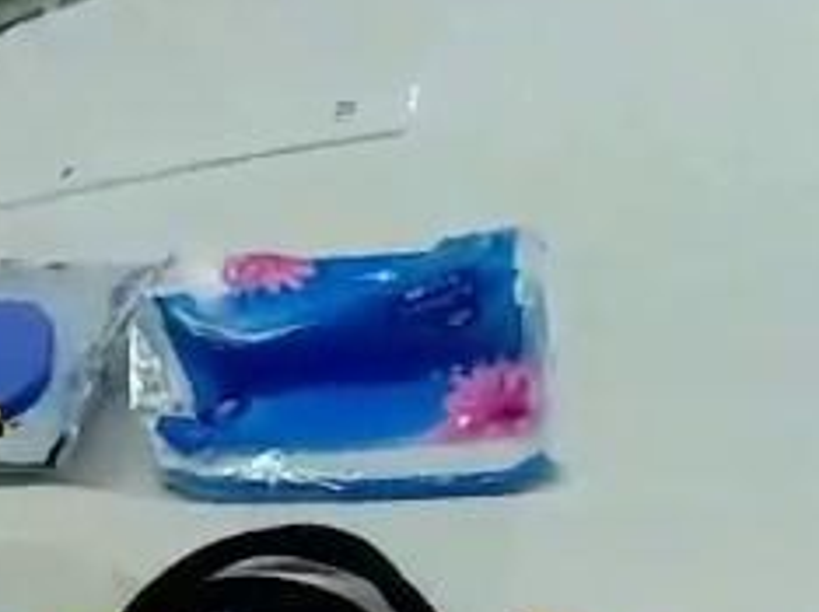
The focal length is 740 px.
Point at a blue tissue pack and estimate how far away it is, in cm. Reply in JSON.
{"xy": [386, 375], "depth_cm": 23.6}
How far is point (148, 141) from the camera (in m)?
0.474
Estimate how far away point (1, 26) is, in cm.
270.8
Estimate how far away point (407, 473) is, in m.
0.209
